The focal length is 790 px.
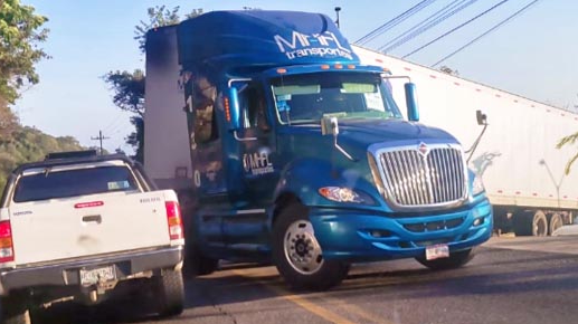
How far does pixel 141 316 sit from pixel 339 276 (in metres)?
2.36

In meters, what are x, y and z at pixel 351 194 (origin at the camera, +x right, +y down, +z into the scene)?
(0.72, 0.38, 9.17)

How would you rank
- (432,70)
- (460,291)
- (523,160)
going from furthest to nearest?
1. (523,160)
2. (432,70)
3. (460,291)

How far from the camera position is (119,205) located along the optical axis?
7900mm

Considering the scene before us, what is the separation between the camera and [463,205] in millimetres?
9644

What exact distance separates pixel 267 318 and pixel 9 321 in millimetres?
2577

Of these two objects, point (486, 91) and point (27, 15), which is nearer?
point (486, 91)

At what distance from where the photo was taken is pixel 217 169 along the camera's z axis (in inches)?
448

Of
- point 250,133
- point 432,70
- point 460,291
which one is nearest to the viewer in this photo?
point 460,291

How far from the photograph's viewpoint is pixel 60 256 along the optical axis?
7659 millimetres

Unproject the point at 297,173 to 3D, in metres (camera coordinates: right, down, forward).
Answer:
(0.11, 0.14, 9.58)

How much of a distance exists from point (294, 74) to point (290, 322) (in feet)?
13.2

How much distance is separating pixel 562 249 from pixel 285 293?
532 centimetres

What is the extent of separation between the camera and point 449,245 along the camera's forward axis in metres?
9.42

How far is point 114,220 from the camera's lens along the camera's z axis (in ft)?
25.9

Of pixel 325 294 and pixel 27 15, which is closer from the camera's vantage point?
pixel 325 294

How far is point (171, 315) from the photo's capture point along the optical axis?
8.65 meters

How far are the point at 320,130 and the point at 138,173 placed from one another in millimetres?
2343

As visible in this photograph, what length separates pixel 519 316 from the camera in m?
7.13

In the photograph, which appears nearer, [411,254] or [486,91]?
[411,254]

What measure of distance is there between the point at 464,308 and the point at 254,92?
14.7 ft

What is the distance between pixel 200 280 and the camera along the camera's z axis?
12325 millimetres

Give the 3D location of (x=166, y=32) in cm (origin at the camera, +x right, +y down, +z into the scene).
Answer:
(-211, -221, 1343)
